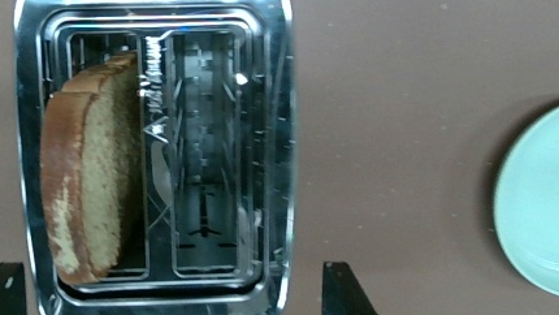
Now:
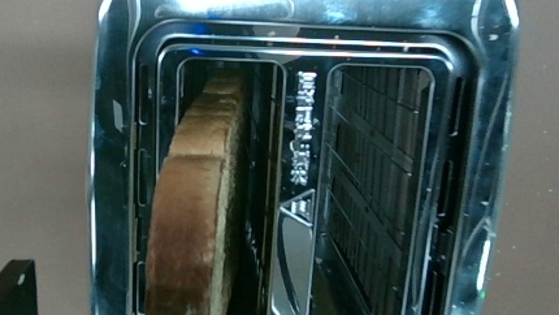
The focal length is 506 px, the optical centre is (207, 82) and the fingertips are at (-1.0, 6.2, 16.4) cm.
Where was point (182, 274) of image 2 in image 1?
[61, 155]
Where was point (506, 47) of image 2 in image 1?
[281, 13]
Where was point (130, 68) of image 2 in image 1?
[37, 41]
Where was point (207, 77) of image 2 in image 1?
[104, 53]
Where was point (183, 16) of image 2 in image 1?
[69, 6]
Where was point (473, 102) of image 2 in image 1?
[265, 50]
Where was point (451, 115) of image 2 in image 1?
[252, 60]
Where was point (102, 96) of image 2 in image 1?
[20, 62]
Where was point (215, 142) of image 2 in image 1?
[92, 85]
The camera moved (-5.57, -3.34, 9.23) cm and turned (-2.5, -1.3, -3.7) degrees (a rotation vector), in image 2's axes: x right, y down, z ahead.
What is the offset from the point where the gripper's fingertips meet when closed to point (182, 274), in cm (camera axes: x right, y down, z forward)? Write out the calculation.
Match in image 1: (61, 155)
Lens distortion: small
Without the rotation = (61, 155) rotated by (2.5, 1.3, 3.7) degrees = (70, 123)
Disparity in y = 123 - 274 = -151 px
Pixels from centre = 123 - 82 = 41 px
Depth = (focal length * move down - pixels from centre * move ahead) / disparity = (506 * (-3.34) - 41 * 9.23) / (-151) = (-1690.04 - 378.43) / (-151) = -2068.47 / (-151) = 13.7 cm
Right of the camera = (x - centre x) * depth / focal length = (182 - 207) * 13.7 / 506 = -0.7 cm
Down from the camera = (y - centre y) * depth / focal length = (274 - 82) * 13.7 / 506 = 5.2 cm
From the fingertips = (right, down, depth) - fingertips = (-0.7, 5.2, 13.7) - (-1.0, 6.2, 16.4) = (0.3, -1.0, -2.7) cm
Is that point where the fingertips would close? maybe
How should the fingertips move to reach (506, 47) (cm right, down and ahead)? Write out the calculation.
Match in image 1: (281, 13)
Lens distortion: small
Without the rotation = (281, 13) rotated by (2.5, 1.3, 3.7) degrees = (298, -5)
Disparity in x = 298 - 506 = -208 px
Pixels from centre = 298 - 207 = 91 px
Depth = (focal length * move right - pixels from centre * move ahead) / disparity = (506 * (-5.57) - 91 * 9.23) / (-208) = (-2818.42 - 839.93) / (-208) = -3658.35 / (-208) = 17.6 cm
Right of the camera = (x - centre x) * depth / focal length = (506 - 207) * 17.6 / 506 = 10.4 cm
Down from the camera = (y - centre y) * depth / focal length = (47 - 82) * 17.6 / 506 = -1.2 cm
From the fingertips = (right, down, depth) - fingertips = (10.4, -1.2, 17.6) - (-1.0, 6.2, 16.4) = (11.4, -7.4, 1.2) cm
Is that point where the fingertips would close? no
